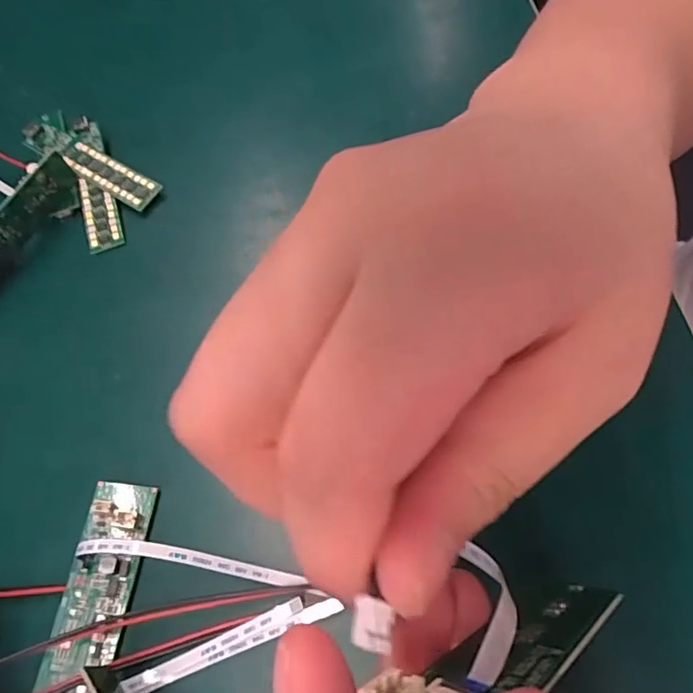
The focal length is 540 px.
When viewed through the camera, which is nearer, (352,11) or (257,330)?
(257,330)

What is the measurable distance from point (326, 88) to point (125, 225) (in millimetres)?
353

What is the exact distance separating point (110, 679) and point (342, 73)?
523 millimetres

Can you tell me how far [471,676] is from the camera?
0.285 ft

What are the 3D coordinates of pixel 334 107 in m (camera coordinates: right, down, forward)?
(-0.012, -0.249, 0.567)

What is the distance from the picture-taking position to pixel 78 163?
277 mm

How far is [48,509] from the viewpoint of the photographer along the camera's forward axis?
0.21 m

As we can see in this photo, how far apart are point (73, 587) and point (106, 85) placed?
447 millimetres

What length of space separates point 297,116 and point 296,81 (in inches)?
1.63

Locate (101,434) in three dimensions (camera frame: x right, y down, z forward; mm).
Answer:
(-99, 36, 220)

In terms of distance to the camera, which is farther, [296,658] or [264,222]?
[264,222]

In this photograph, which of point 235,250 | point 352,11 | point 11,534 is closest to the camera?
point 11,534

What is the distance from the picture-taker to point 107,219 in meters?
0.27

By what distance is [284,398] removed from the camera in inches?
3.20

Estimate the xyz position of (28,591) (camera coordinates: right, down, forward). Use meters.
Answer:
(-0.110, 0.085, 0.188)

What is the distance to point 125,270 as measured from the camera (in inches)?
10.09

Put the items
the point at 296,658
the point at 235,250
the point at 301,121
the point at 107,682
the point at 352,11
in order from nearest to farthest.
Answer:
the point at 296,658
the point at 107,682
the point at 235,250
the point at 352,11
the point at 301,121

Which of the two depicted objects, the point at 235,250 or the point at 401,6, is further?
the point at 401,6

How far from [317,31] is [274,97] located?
0.265ft

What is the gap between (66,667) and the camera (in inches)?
6.88

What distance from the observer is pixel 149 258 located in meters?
0.26

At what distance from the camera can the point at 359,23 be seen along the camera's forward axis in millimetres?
485

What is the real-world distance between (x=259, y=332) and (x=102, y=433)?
167 mm
